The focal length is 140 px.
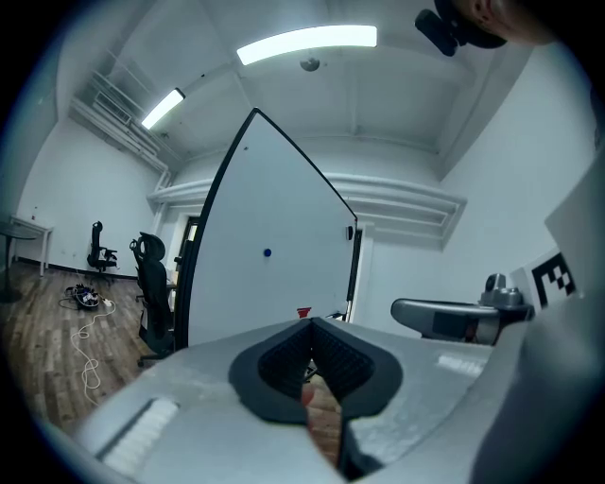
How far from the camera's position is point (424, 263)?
1424 millimetres

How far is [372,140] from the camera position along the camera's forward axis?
177.4 centimetres

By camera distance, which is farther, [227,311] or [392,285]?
[392,285]

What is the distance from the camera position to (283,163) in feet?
1.973

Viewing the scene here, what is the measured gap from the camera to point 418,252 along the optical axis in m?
1.472

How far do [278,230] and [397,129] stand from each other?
7.910ft

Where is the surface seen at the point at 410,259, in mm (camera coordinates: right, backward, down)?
(1272, -1480, 193)

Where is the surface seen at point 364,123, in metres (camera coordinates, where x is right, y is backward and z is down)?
(0.882, -1.650, -1.780)

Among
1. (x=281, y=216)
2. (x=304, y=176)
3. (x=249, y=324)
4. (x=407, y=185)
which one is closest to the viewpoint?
(x=249, y=324)

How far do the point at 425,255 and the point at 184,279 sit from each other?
6.982ft

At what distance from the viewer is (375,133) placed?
5.715 ft

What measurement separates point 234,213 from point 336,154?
1.980m

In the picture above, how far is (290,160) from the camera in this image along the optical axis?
2.089 feet

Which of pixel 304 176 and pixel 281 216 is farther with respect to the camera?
pixel 304 176

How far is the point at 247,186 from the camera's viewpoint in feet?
1.547

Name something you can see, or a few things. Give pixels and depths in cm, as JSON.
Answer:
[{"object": "magnet", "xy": [267, 251], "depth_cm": 55.1}]

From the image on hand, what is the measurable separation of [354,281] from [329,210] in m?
1.191

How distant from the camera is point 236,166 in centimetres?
43.3
